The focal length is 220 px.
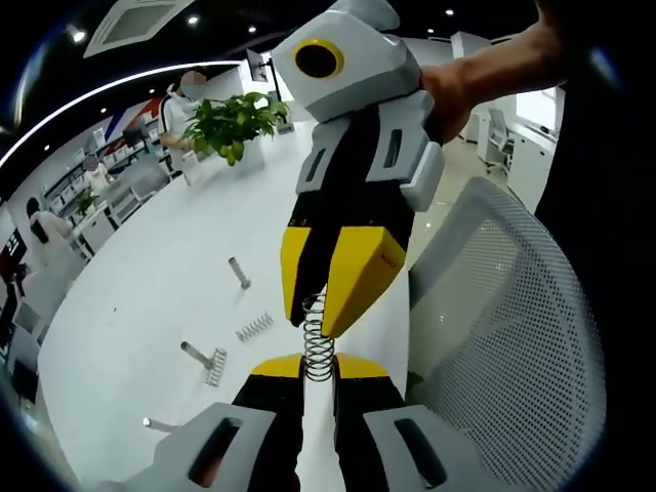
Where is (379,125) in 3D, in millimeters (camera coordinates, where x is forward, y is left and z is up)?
(106, -33, 75)

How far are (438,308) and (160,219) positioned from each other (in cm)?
83.9

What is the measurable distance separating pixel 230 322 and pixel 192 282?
140mm

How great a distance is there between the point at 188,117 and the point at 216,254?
1.35 meters

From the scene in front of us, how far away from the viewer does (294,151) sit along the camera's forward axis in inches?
33.74

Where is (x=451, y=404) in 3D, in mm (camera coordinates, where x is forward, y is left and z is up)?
(176, -150, -174)

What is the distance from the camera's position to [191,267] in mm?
385

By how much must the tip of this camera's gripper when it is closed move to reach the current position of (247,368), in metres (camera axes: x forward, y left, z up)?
(0.111, 0.095, -0.079)

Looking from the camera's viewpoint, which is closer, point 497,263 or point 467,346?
point 497,263

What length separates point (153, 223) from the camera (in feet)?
1.98

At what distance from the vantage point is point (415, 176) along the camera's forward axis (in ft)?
0.26

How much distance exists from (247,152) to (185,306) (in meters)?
0.59

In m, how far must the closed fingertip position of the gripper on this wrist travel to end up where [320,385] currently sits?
0.12

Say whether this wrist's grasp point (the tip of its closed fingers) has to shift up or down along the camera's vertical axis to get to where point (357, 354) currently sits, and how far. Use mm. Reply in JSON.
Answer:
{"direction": "down", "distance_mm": 53}

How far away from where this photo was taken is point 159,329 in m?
0.28

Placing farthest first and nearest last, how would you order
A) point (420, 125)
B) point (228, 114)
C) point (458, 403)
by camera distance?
point (228, 114) > point (458, 403) > point (420, 125)

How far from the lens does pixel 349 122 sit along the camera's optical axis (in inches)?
4.62

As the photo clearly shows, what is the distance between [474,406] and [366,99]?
0.29m

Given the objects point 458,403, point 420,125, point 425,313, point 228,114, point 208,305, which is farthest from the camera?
point 228,114

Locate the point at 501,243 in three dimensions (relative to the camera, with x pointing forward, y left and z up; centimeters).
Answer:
(16.7, -18.3, 1.2)

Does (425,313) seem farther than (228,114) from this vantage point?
No

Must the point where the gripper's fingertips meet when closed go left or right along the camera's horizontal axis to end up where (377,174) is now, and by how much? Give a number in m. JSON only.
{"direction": "right", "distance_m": 0.020}

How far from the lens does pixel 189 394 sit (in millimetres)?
199

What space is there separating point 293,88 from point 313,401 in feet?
0.89

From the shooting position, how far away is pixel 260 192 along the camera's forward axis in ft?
1.91

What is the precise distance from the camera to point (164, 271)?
15.33 inches

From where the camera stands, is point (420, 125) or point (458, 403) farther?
point (458, 403)
